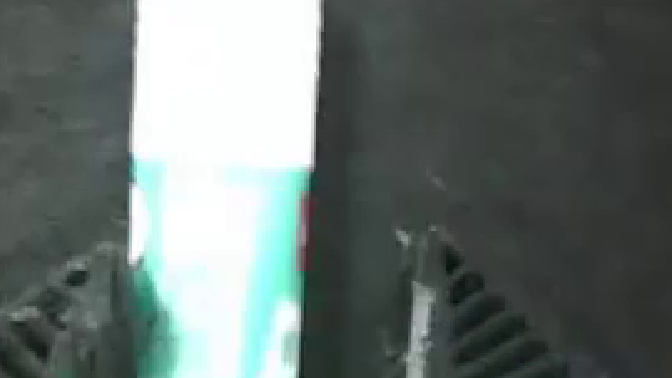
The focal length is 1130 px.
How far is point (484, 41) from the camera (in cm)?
14.6
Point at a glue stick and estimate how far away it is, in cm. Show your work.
Pixel: (220, 105)
Edges: (138, 348), (297, 357)
Size in the image = √((297 − 138)² + (357 − 348)²) = 159 px
True size ≈ 1.9 cm
Depth = focal length × true size ÷ size in the image = 1130 × 1.9 ÷ 159 = 13.5 cm
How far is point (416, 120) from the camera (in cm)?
14.5
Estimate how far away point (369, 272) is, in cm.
14.4
